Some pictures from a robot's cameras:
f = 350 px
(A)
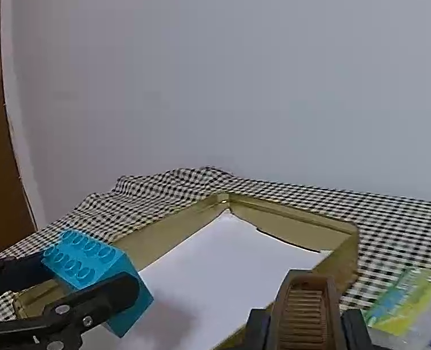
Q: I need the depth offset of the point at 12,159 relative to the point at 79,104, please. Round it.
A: ~33 cm
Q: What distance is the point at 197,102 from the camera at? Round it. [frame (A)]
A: ~63 cm
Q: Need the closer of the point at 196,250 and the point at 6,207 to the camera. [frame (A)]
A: the point at 196,250
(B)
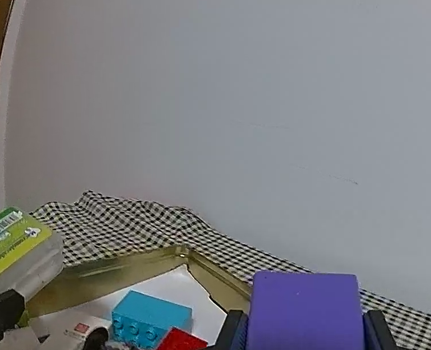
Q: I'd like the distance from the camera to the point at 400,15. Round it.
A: ~34 cm
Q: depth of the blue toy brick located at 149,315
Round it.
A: ~28 cm
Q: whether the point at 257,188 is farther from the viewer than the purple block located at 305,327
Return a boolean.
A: true
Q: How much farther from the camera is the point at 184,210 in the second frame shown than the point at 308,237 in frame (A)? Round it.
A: 25 cm
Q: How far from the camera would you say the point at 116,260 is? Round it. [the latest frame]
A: ~34 cm
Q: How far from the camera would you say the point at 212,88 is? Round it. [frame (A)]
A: ~60 cm
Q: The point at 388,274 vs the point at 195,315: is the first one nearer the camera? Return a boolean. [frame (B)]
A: false
